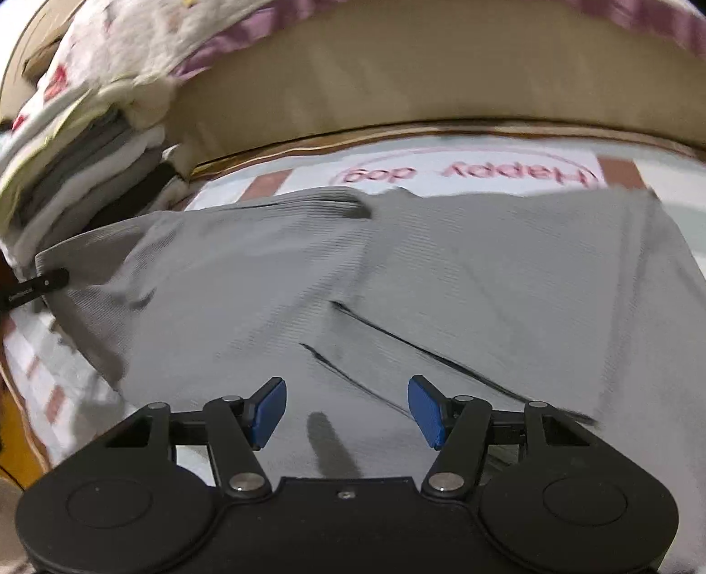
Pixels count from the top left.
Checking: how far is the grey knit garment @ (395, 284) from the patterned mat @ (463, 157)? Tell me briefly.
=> Roughly 7.6 inches.
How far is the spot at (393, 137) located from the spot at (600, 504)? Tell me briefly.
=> Best guess: 17.1 inches.
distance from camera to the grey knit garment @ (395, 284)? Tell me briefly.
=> 9.0 inches or so.
